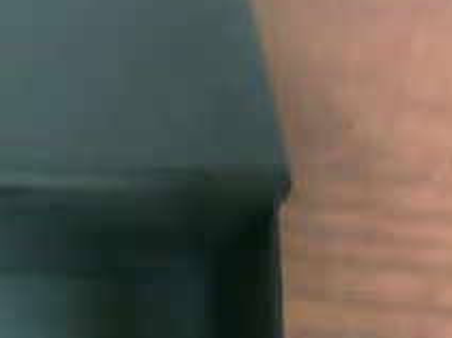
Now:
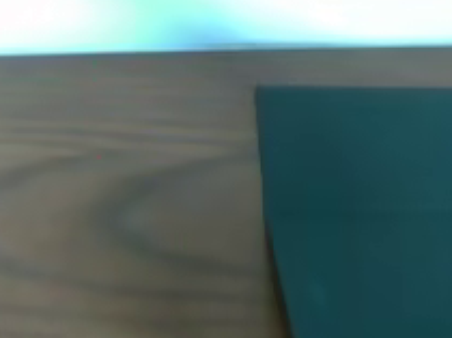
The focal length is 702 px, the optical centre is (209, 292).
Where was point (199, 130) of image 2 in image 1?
out of view
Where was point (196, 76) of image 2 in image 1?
out of view
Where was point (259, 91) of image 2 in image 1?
out of view
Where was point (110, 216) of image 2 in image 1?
out of view
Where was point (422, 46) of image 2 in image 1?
out of view
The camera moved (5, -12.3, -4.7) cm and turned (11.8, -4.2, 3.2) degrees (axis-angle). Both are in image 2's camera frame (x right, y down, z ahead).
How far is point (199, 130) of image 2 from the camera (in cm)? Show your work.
Match in image 1: out of view, so can't triangulate
Depth ~ 37.3 cm
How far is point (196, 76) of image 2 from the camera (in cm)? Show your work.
Match in image 1: out of view, so can't triangulate
Depth ~ 38.5 cm
